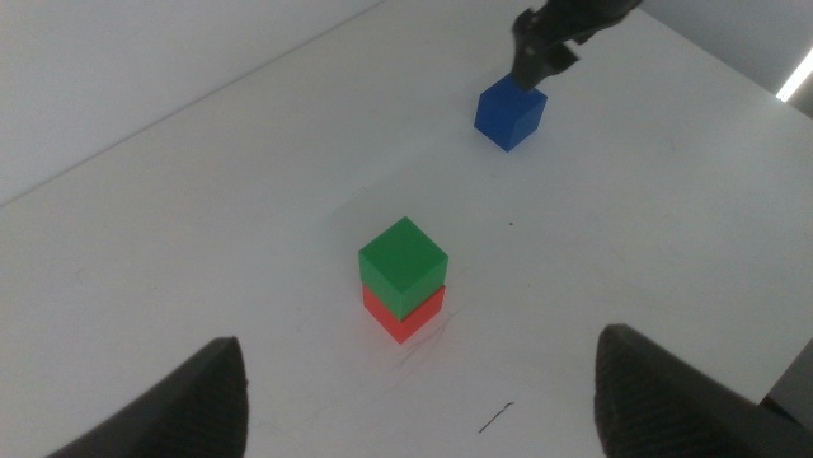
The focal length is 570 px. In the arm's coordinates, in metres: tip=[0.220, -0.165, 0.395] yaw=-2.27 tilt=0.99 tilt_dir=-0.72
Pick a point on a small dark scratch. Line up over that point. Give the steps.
Small dark scratch: at (496, 416)
Going straight down, the gripper lands: below the picture
Error right in the picture ≈ 0.068 m
Error up in the picture ≈ 0.103 m
Picture right, in the arm's axes = (cos(yaw), sin(yaw)) = (cos(-2.27), sin(-2.27)) = (-0.644, -0.765)
Picture up, in the arm's axes = (-sin(yaw), cos(yaw)) = (0.765, -0.644)
Move = error right × picture right + error up × picture up = 0.068 × (-0.644, -0.765) + 0.103 × (0.765, -0.644) = (0.035, -0.118) m
Goal = tip + move = (0.220, -0.165) + (0.035, -0.118) = (0.255, -0.283) m
Length of the move = √(0.035² + (-0.118)²) = 0.123 m
Lined up before moving (within 0.02 m)? 0.123 ≥ 0.02, so no
